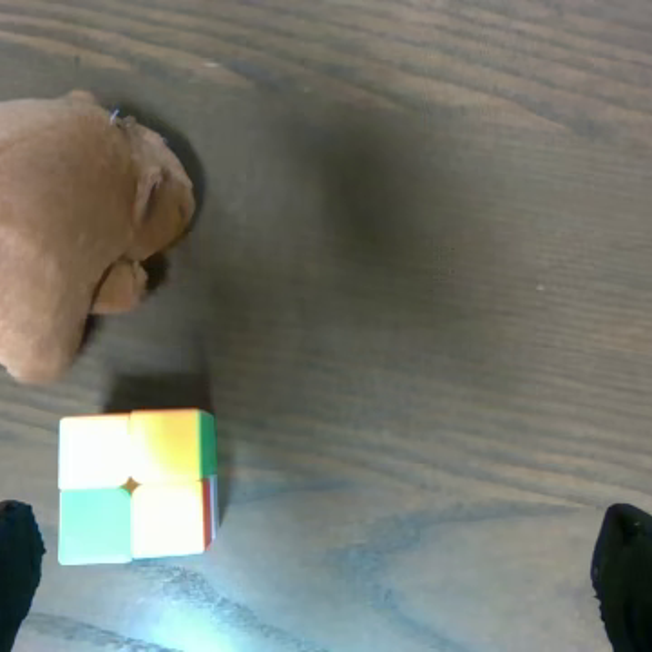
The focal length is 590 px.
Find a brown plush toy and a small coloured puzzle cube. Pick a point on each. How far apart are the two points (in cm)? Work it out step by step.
Brown plush toy: pixel (17, 218), depth ≈ 18.6 cm
Small coloured puzzle cube: pixel (136, 459), depth ≈ 20.3 cm
Gap across the image ≈ 8.7 cm
Depth gap = 20.3 - 18.6 = 1.7 cm
Straight-line distance = √(gap across the image² + depth gap²) = √(8.7² + 1.7²) = 8.9 cm
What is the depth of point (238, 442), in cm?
25.6
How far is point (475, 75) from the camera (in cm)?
29.6
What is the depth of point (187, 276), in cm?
26.8
